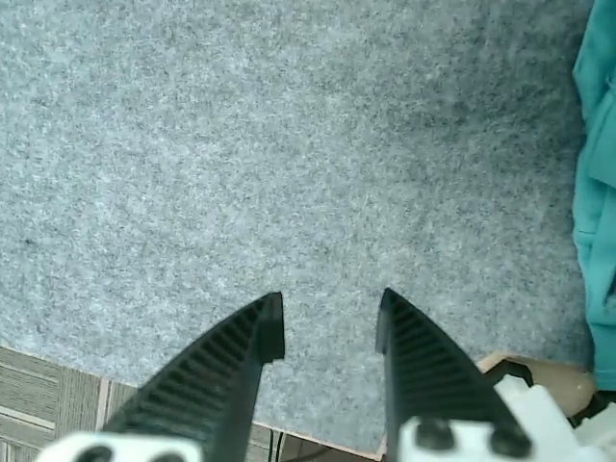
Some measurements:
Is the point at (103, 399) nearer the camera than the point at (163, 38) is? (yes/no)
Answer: no
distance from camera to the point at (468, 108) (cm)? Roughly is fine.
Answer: 20 cm
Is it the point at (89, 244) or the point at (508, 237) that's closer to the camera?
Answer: the point at (508, 237)
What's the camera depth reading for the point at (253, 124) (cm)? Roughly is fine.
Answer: 22 cm
